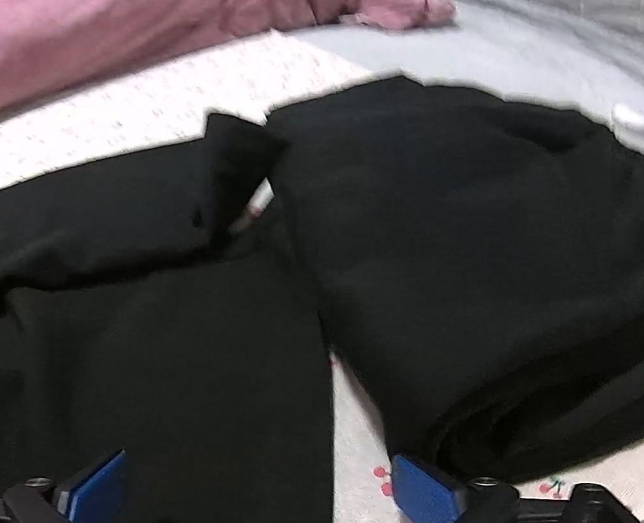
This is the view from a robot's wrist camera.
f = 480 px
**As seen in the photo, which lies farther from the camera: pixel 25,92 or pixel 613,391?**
Probably pixel 25,92.

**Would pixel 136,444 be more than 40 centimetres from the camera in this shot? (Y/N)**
N

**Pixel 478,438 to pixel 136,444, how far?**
Close to 11.3 centimetres.

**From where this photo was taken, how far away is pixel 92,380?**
16.8 centimetres or so.

